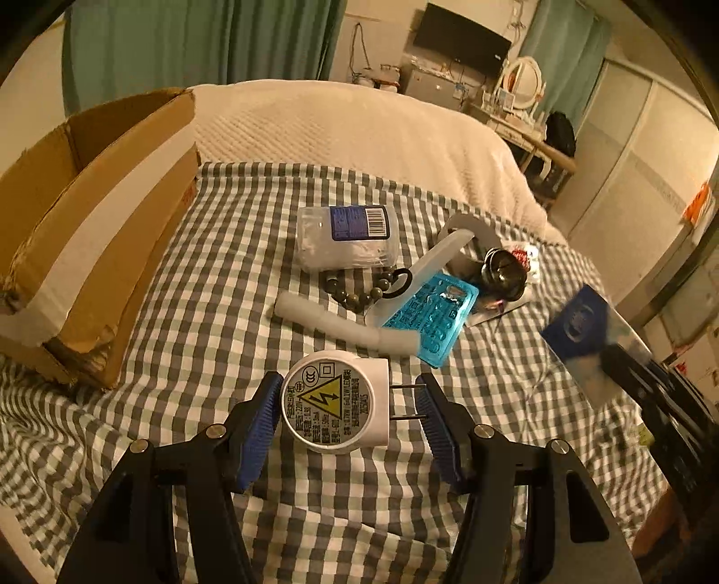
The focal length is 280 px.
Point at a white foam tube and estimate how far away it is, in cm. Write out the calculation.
Location: (346, 324)
Edge pixels: (275, 305), (417, 349)
Size in the image = √((417 − 275)² + (349 − 305)²) = 149 px
Physical size ≈ 12.0 cm
Distance = focal length × physical size ÷ size in the image = 280 × 12.0 ÷ 149 = 22.6 cm
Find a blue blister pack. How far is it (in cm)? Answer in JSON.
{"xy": [432, 315], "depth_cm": 24.0}
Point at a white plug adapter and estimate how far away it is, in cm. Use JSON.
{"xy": [335, 402], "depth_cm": 9.5}
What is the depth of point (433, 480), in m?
0.17
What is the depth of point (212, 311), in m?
0.20
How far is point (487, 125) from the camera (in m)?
1.43
